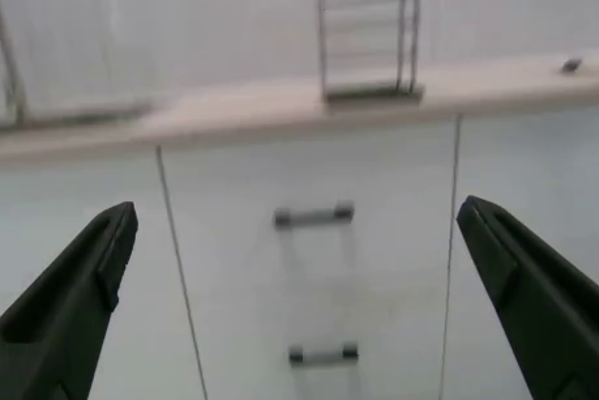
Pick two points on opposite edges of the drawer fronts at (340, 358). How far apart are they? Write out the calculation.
Actual size ~ 36.7 cm
Edges: (204, 368), (441, 351)
Apparent size = sqrt((441 - 204)**2 + (368 - 351)**2) = 238 px
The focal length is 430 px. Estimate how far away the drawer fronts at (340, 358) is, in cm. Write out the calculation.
Depth = focal length * actual size / apparent size = 430 * 36.7 / 238 = 66.3 cm
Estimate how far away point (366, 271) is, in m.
0.602
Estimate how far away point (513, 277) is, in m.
0.102
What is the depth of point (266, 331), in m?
0.628
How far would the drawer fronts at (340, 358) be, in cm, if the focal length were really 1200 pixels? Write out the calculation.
Depth = focal length * actual size / apparent size = 1200 * 36.7 / 238 = 185.0 cm
